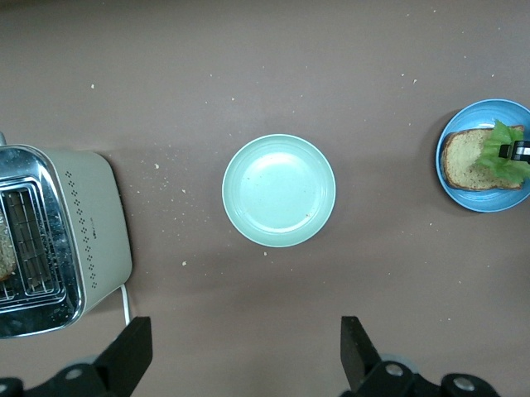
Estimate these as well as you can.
Q1. Would a move to the left bring the gripper in line with the toaster at column 65, row 251? (yes/no)
A1. yes

Q2. How far does the hand need to go straight ahead to be even with the toaster at column 65, row 251? (Unit: cm) Reply in plain English.
A2. 24.3cm more.

